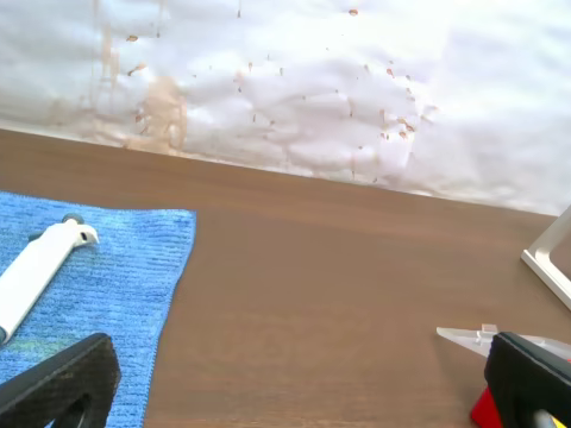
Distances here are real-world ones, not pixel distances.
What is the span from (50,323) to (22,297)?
0.028m

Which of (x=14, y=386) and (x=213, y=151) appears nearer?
(x=14, y=386)

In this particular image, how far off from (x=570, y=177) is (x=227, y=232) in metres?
0.622

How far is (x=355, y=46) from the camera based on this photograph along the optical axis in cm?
55.4

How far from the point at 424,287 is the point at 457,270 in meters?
0.073

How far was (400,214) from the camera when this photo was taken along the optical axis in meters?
0.577

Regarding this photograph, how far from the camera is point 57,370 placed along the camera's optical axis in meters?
0.080

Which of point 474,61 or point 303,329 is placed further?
point 474,61

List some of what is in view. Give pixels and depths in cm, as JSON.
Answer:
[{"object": "pale wall", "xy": [301, 82], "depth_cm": 57.1}, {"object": "cloth", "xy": [99, 274], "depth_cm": 34.7}]

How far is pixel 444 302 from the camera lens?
16.22 inches

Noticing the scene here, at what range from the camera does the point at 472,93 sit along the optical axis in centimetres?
59.4

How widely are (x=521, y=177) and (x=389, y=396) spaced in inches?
21.20

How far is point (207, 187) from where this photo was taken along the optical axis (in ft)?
1.762

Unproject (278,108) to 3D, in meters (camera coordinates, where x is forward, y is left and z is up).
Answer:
(0.587, 0.009, 0.160)

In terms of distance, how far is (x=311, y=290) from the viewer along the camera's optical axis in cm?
38.9

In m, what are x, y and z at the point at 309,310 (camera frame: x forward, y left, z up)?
(0.362, -0.023, -0.091)

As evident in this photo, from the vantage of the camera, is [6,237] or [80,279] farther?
[6,237]

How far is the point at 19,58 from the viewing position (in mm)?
536
